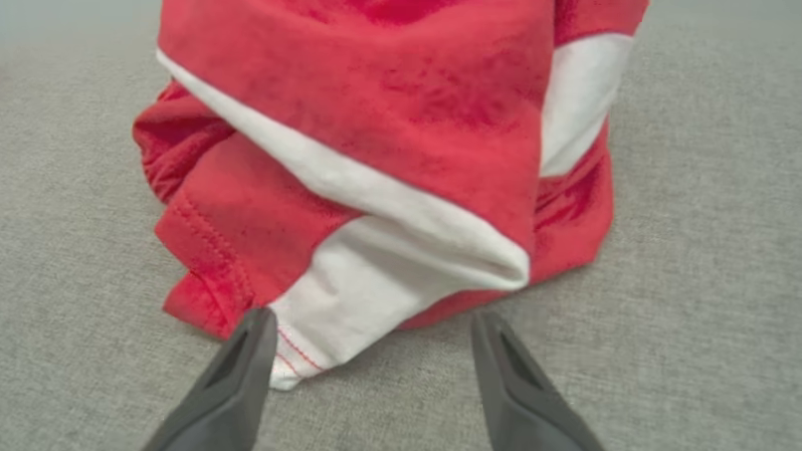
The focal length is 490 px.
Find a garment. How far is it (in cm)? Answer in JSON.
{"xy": [370, 133], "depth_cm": 10.8}
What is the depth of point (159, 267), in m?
0.183
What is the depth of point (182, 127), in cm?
17.2
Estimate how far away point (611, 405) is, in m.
0.122
